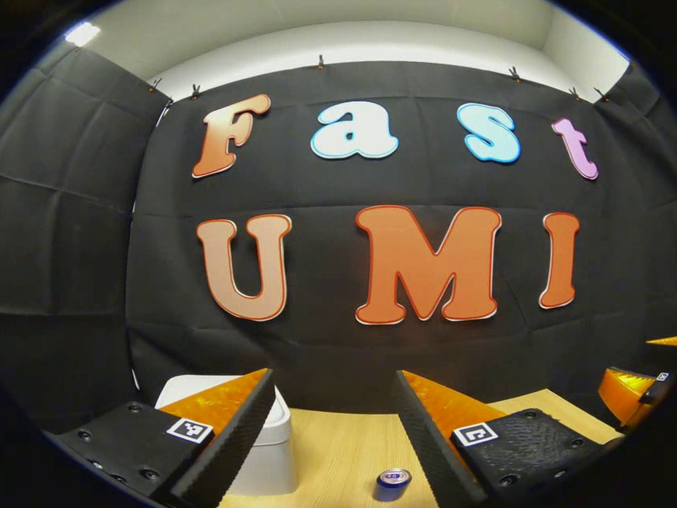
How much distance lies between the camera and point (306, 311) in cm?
44.2

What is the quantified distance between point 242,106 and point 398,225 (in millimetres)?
479

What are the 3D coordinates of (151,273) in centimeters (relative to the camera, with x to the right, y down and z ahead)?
(-45.8, 5.6, 50.0)

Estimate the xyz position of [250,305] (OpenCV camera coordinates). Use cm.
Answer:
(-16.9, 11.4, 45.8)

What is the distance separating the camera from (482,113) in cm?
40.1

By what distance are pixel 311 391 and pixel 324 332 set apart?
0.508ft

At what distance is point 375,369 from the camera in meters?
0.438

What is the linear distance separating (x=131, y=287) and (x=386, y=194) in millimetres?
658

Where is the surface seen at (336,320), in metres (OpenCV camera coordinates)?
(-0.004, 0.135, 0.440)

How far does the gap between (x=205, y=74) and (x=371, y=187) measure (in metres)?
0.722

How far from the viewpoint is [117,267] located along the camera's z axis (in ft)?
1.584

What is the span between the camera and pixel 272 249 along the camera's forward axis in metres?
0.450

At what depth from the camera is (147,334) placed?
1.573ft

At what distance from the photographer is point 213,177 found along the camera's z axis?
483 millimetres

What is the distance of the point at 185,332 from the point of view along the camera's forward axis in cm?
48.9

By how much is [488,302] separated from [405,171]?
1.039 ft

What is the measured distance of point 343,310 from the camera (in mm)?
440

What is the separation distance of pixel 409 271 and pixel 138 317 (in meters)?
0.652
